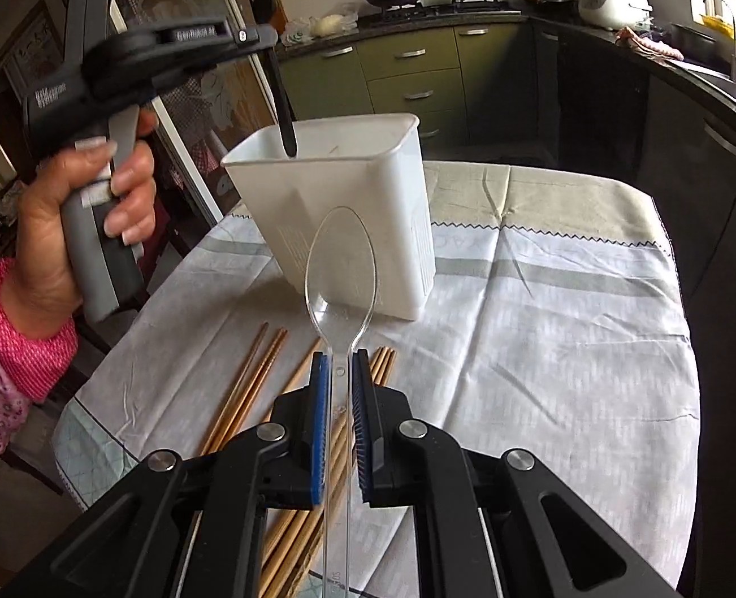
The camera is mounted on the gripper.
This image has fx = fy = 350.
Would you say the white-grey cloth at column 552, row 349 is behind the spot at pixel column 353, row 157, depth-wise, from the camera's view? Yes
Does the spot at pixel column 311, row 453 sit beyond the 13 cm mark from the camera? No
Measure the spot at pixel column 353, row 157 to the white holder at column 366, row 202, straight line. 3.1 cm
